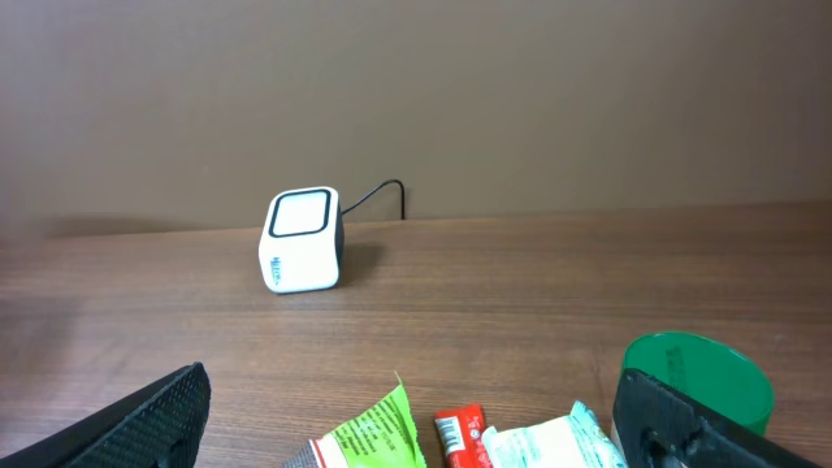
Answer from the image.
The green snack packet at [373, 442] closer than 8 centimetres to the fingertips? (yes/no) no
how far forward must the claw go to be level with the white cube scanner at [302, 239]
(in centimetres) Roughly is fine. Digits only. 36
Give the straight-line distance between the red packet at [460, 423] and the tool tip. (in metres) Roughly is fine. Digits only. 0.23
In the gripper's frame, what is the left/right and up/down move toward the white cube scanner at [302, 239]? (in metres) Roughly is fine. left by 0.13 and down by 0.14
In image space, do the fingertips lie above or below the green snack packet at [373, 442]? above
